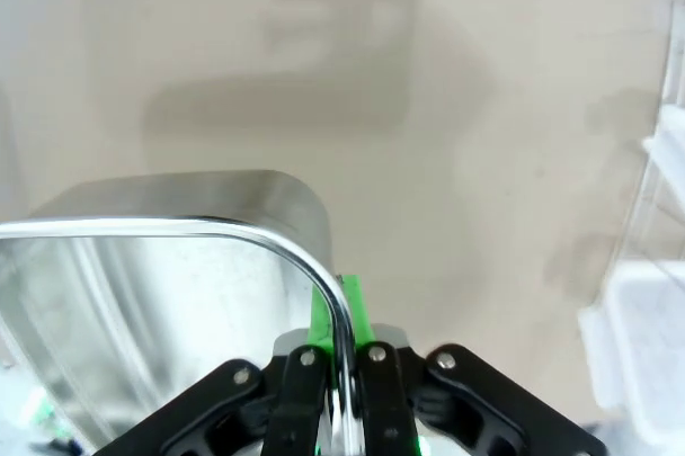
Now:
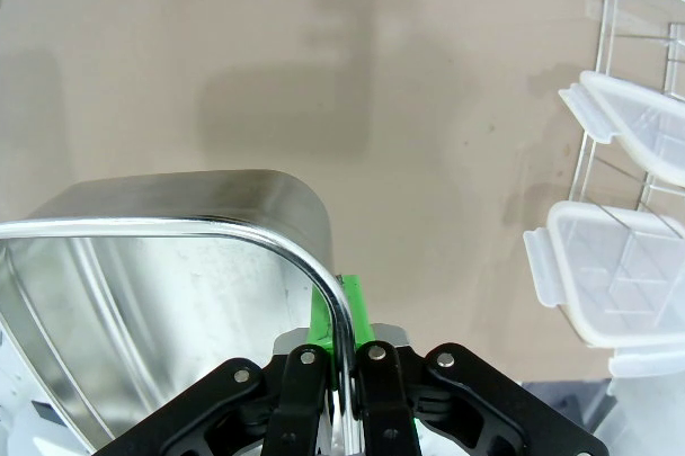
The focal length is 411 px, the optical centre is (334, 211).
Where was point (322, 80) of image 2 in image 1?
[320, 115]
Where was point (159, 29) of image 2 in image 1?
[101, 53]
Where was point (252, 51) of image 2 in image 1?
[223, 77]
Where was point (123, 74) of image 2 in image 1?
[63, 113]
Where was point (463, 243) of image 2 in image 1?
[497, 307]
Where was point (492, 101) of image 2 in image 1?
[543, 139]
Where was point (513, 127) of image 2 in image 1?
[565, 170]
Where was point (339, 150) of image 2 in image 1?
[345, 206]
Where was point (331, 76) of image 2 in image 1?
[332, 109]
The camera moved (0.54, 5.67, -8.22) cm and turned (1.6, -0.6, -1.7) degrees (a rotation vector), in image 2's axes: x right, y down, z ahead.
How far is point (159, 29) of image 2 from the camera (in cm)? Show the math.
Match in image 1: (101, 53)
Lens distortion: too large to triangulate
Depth ≈ 31.2 cm
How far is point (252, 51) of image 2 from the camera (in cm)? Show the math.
Match in image 1: (223, 77)
Lens distortion: too large to triangulate
Depth ≈ 31.8 cm
